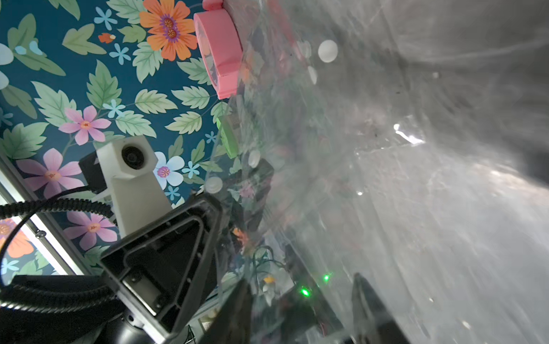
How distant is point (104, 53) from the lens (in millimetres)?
434

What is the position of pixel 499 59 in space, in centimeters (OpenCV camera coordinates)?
(8.0, -3.7, 7.5)

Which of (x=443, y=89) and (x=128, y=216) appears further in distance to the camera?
(x=128, y=216)

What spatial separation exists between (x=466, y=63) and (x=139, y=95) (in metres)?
0.53

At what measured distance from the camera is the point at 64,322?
0.20 m

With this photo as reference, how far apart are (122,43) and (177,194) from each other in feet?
1.01

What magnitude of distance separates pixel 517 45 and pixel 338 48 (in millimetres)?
95

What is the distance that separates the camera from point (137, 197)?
0.681ft

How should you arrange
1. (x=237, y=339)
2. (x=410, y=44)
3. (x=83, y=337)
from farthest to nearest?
(x=83, y=337) > (x=410, y=44) > (x=237, y=339)

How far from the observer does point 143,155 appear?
222 millimetres

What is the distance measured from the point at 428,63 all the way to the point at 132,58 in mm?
504

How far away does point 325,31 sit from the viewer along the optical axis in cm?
15.4

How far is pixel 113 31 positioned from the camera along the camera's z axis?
0.42 m

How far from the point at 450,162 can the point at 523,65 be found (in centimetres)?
4.6

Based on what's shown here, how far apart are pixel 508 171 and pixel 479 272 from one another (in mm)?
55

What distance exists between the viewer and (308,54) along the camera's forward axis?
183 millimetres

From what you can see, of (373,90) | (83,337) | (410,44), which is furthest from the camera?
(83,337)

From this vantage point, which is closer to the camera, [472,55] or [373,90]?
[472,55]

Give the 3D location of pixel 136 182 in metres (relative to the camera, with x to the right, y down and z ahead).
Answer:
(-0.115, 0.007, 0.213)

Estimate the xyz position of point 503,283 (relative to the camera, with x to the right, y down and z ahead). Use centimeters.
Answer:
(10.5, 4.8, 10.3)

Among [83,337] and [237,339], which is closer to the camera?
[237,339]

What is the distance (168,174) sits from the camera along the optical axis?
22.37 inches

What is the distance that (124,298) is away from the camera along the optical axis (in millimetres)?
158
